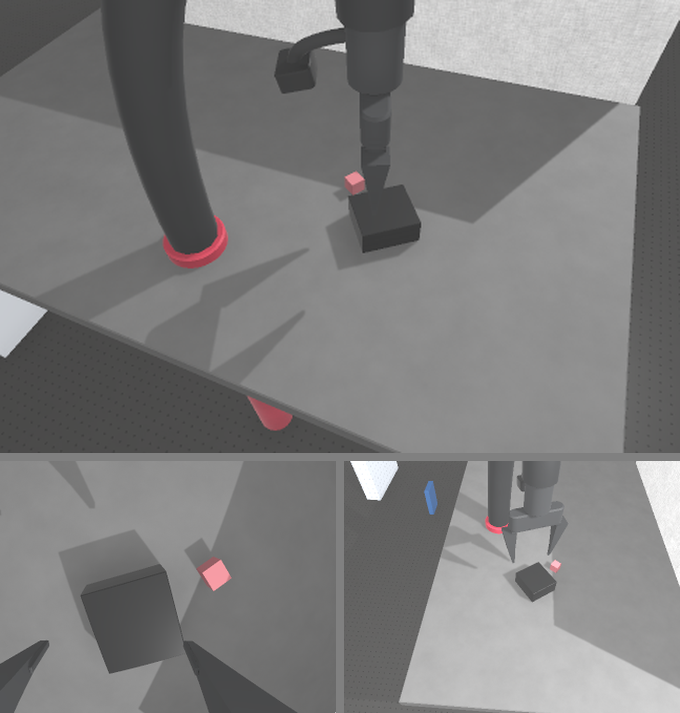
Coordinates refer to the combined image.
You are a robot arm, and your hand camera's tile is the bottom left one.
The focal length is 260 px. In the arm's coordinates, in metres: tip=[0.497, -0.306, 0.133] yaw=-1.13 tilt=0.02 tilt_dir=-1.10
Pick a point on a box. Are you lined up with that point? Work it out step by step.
Box: pixel (134, 618)
Spot straight below the gripper: (117, 612)
Error right in the image: about 0.014 m
Error up in the image: about -0.007 m
Image right, in the arm's axes = (cos(yaw), sin(yaw)) = (cos(-1.13), sin(-1.13)) = (0.427, -0.904)
Image up, in the arm's axes = (-sin(yaw), cos(yaw)) = (0.904, 0.427)
Move = error right * image right + error up * image up = 0.014 * (0.427, -0.904) + (-0.007) * (0.904, 0.427) = (0.000, -0.016) m
New position = tip + move = (0.497, -0.306) + (0.000, -0.016) = (0.497, -0.322) m
Length of the move = sqrt(0.000^2 + (-0.016)^2) = 0.016 m
Lined up (within 0.02 m)? 0.016 < 0.02, so yes
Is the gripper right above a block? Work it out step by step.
Block: pixel (213, 572)
Spot straight below the gripper: (117, 612)
Error right in the image: about 0.091 m
Error up in the image: about 0.030 m
Image right, in the arm's axes = (cos(yaw), sin(yaw)) = (cos(-1.13), sin(-1.13)) = (0.427, -0.904)
Image up, in the arm's axes = (-sin(yaw), cos(yaw)) = (0.904, 0.427)
Move = error right * image right + error up * image up = 0.091 * (0.427, -0.904) + 0.030 * (0.904, 0.427) = (0.066, -0.069) m
New position = tip + move = (0.497, -0.306) + (0.066, -0.069) = (0.563, -0.375) m
Length of the move = sqrt(0.066^2 + (-0.069)^2) = 0.095 m
Lined up (within 0.02 m)? 0.095 >= 0.02, so no
